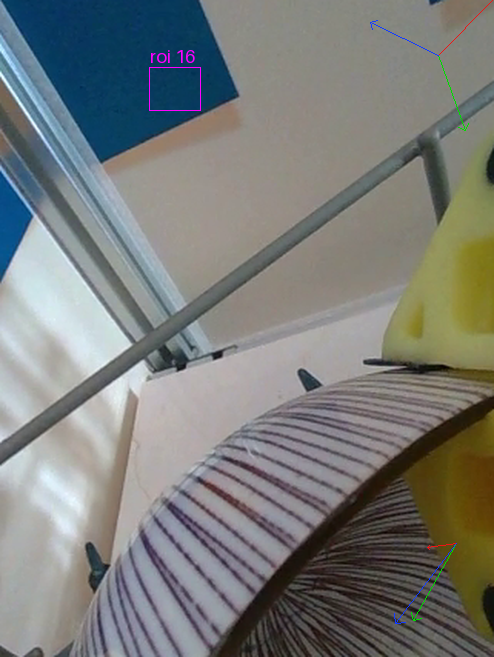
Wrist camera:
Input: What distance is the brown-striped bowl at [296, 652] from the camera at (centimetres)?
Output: 12.0 cm.
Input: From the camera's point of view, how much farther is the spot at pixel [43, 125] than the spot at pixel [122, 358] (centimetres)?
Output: The spot at pixel [43, 125] is farther by 20.8 cm.
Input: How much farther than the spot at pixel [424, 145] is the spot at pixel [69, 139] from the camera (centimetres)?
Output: I'd say 20.6 cm.
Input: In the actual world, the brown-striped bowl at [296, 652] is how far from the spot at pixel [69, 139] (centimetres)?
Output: They're about 33.8 cm apart.
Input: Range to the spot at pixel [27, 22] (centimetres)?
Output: About 34.5 cm.
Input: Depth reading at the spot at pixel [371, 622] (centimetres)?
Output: The spot at pixel [371, 622] sits about 12.4 cm away.
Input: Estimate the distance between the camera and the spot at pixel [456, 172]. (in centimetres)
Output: Depth: 39.9 cm.
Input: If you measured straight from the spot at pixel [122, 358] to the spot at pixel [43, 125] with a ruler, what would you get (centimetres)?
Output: ~25.9 cm
